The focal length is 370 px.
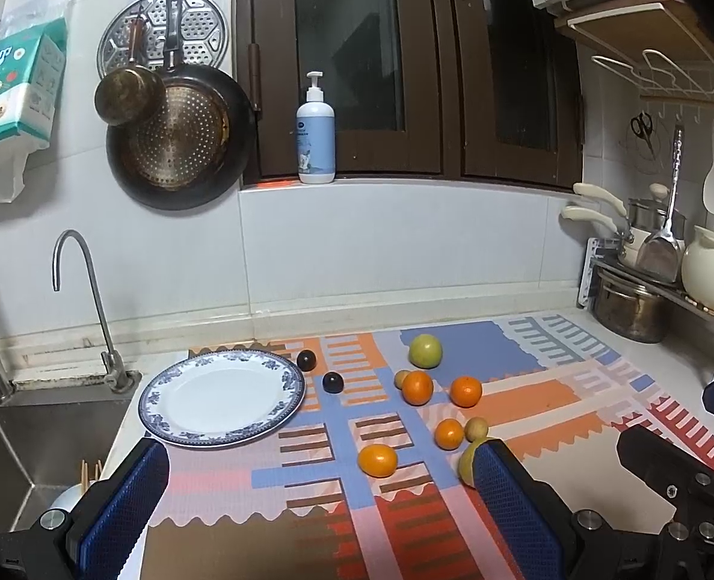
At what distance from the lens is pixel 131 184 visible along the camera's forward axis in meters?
0.450

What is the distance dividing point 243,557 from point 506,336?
0.541 meters

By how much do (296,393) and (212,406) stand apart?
0.357ft

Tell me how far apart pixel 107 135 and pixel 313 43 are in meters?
0.375

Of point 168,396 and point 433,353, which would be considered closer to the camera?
point 168,396

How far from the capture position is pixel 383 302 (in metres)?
0.636

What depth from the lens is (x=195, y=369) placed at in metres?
0.486

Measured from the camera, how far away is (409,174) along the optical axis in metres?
0.658

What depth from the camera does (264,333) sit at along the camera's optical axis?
59.5 centimetres

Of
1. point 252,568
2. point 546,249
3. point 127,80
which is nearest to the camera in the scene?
point 252,568

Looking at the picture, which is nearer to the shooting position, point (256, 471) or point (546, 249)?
point (256, 471)

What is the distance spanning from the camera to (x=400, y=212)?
23.80 inches

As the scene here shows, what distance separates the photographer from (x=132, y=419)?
15.00 inches

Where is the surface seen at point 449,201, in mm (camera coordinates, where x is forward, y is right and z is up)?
(620, 161, 155)

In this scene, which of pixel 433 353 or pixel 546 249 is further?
pixel 546 249

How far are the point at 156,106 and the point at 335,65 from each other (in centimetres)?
31.9

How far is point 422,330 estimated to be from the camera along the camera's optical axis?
0.630 meters

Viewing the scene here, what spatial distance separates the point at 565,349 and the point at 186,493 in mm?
605

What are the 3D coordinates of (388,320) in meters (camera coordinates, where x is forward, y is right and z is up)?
(0.645, 0.055, -0.054)

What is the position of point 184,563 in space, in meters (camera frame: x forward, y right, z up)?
(0.210, -0.134, -0.215)

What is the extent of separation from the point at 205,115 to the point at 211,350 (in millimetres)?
355

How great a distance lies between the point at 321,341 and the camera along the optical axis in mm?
585

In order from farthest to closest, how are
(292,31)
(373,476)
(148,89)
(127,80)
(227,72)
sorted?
(292,31) → (227,72) → (148,89) → (127,80) → (373,476)
